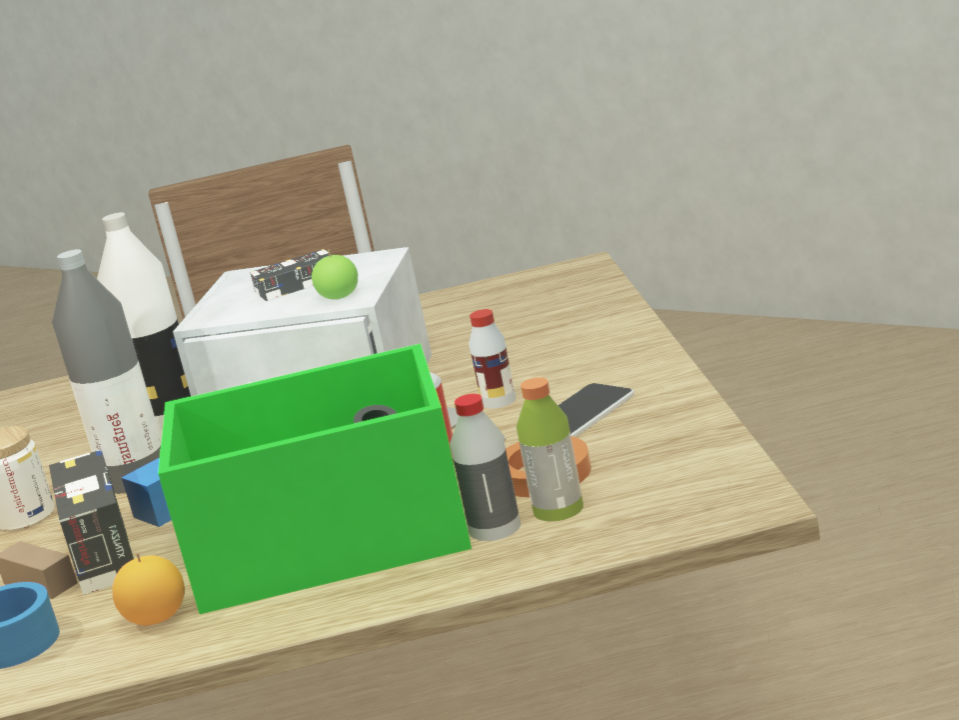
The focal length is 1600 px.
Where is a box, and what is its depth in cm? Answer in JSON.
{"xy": [286, 276], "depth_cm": 213.6}
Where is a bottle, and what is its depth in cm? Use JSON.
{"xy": [490, 361], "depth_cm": 205.0}
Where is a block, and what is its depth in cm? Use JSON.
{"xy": [37, 567], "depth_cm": 180.7}
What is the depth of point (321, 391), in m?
1.850
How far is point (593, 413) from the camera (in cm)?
198.1
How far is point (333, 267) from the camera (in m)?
2.054
